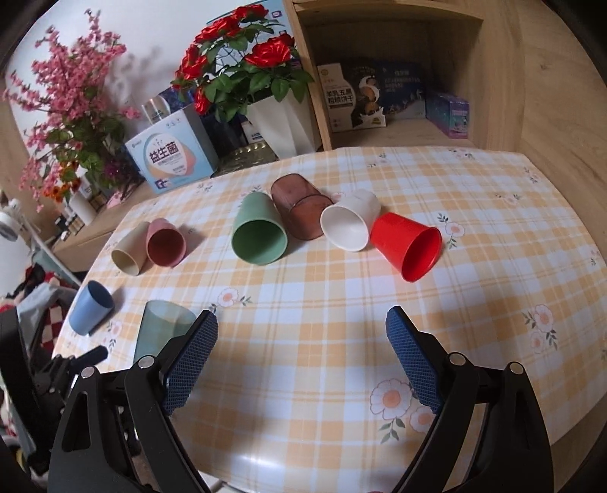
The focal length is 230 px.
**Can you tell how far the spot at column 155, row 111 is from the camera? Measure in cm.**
Approx. 59.1 centimeters.

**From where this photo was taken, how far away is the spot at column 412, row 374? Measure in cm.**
Approx. 7.9 centimeters.

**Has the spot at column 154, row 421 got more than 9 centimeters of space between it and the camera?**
No.

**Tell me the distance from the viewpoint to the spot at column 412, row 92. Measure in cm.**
Approx. 56.6 centimeters.

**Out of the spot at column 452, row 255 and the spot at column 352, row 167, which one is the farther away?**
The spot at column 352, row 167.

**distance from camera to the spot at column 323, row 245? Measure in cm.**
Approx. 31.6 centimeters.

